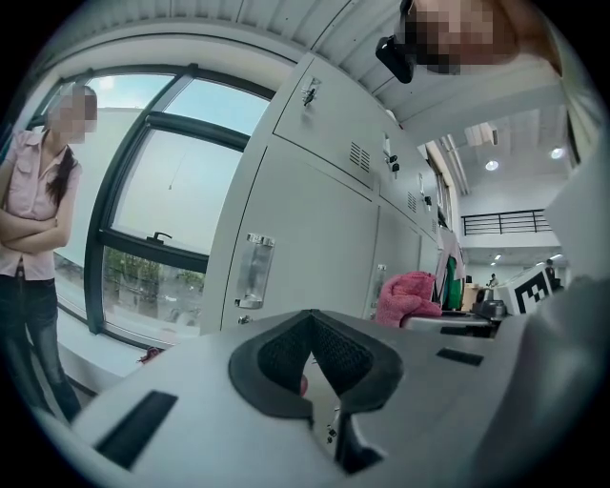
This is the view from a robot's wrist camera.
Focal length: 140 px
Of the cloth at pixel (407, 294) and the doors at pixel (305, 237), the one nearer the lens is the cloth.
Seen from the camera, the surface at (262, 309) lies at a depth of 203 millimeters.
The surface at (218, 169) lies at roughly 774 millimeters from the camera.
